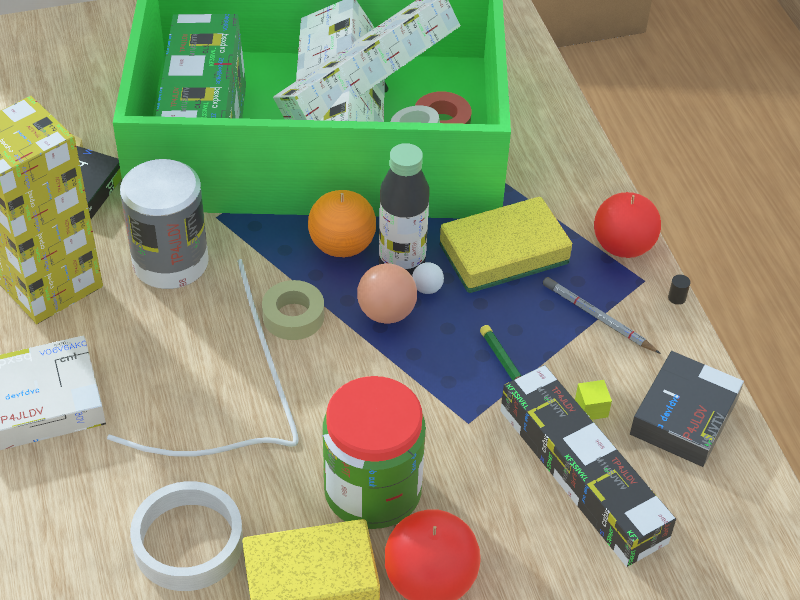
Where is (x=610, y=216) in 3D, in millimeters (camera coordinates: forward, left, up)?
(1425, -205, 81)

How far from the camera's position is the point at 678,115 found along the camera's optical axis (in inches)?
117.54

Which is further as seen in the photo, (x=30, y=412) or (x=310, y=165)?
(x=310, y=165)

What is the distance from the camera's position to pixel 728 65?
309.3 centimetres

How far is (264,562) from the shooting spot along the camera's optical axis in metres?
1.189

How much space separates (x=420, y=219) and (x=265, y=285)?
0.169 meters

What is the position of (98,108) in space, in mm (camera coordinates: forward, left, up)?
(1587, 326, 207)

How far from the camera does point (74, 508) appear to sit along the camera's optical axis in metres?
1.254

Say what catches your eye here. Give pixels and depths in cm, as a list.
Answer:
- pencil [598, 314]: 140.1 cm
- ball [428, 278]: 140.1 cm

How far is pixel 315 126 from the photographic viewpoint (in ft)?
4.592

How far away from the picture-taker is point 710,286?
8.796 ft

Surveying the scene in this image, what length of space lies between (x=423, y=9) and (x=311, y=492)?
533 mm

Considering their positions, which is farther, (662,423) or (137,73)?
(137,73)

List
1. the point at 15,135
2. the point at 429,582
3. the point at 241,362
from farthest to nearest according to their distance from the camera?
the point at 241,362 → the point at 15,135 → the point at 429,582

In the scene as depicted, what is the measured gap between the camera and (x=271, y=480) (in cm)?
127.8

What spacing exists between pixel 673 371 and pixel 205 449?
42.7 cm

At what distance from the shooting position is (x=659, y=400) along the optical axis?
1310 mm

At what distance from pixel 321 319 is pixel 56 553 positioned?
13.00 inches
